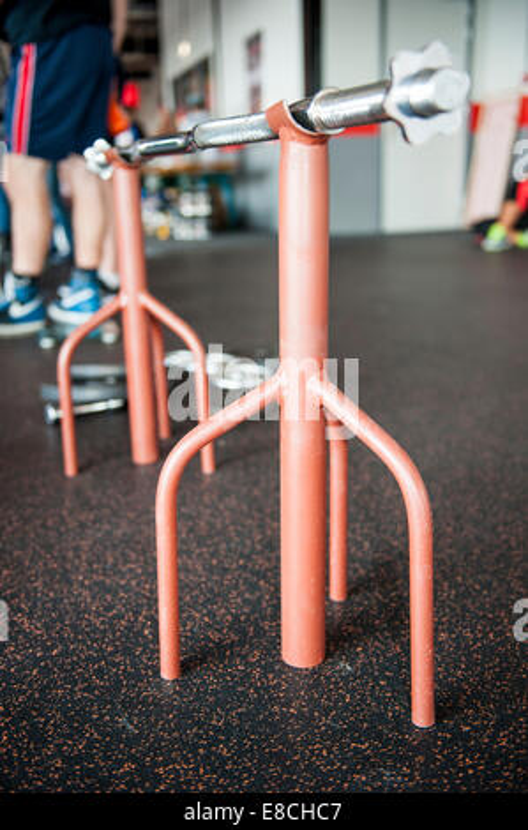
Can you tell how far the orange barbell stand located at (304, 447) is from the camera? -> Roughly 92.3cm.
Need to know the nearer one: the spot at (221, 686) or the barbell end cap located at (426, 96). -> The barbell end cap located at (426, 96).
Compare the depth of the curved metal leg located at (417, 541) and the spot at (493, 585); which is closer to the camera? -> The curved metal leg located at (417, 541).
How far off is the spot at (129, 680) from whoever took this picture? -> Roughly 96.3cm.
Looking at this photo, what's the depth of the spot at (364, 583)? -> Roughly 108.9cm.
